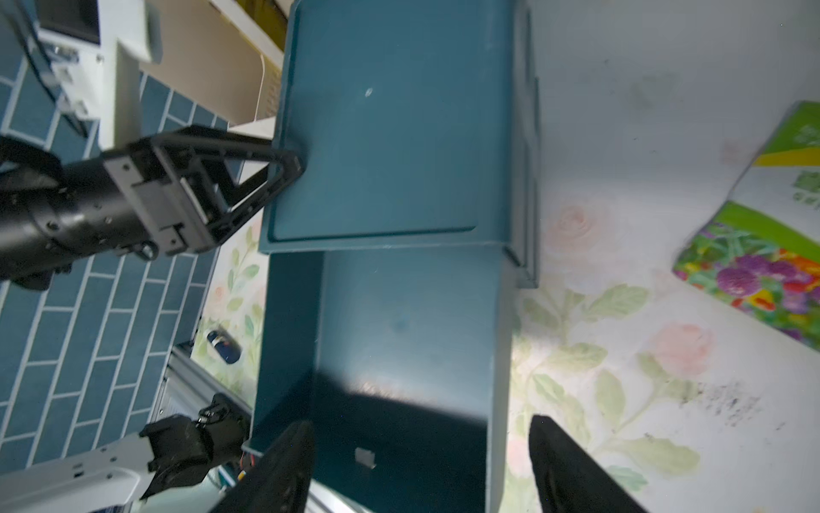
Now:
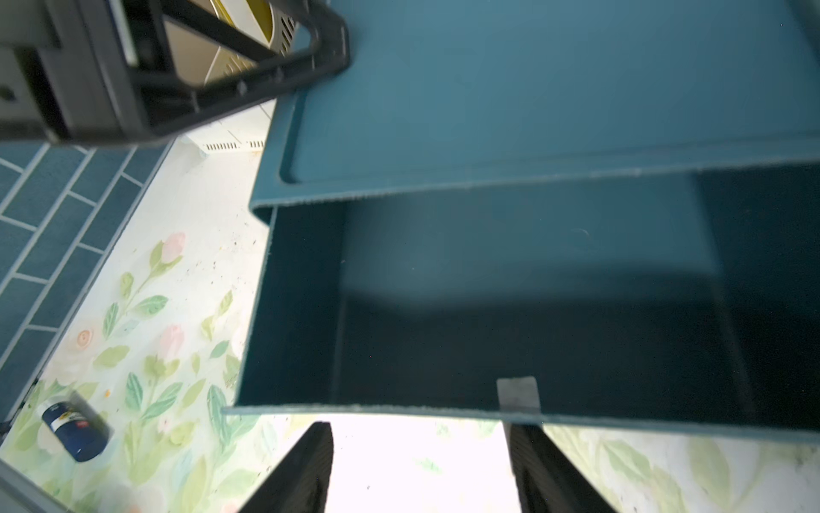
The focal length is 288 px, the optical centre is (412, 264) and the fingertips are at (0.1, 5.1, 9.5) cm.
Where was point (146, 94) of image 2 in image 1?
[213, 231]
